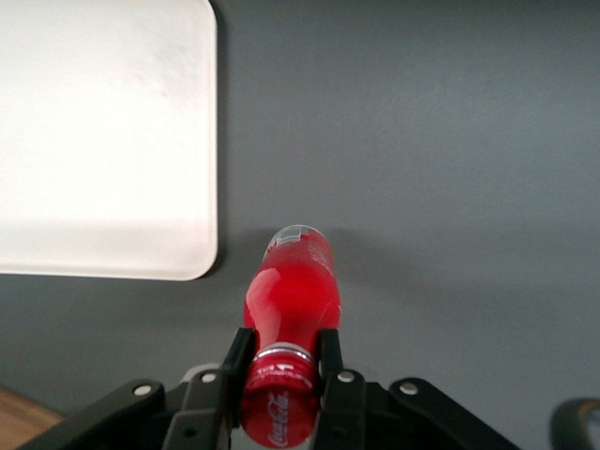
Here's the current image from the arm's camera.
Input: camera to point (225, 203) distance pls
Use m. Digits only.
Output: 0.351
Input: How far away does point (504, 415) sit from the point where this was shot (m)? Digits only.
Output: 0.399
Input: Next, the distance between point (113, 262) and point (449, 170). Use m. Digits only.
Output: 0.344
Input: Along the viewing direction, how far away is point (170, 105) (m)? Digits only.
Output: 0.332
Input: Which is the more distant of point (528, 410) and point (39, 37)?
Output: point (528, 410)
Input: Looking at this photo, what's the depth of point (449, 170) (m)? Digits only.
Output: 0.346
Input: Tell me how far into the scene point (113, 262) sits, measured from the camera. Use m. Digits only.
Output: 0.361
